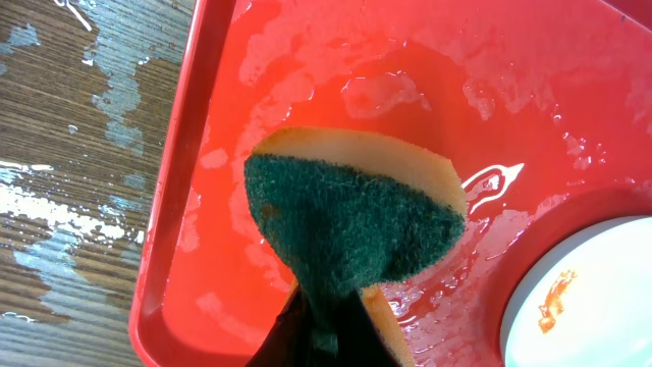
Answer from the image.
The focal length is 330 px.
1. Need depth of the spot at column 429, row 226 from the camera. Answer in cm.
7.3
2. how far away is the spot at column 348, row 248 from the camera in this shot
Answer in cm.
7.3
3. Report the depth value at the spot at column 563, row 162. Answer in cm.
21.6
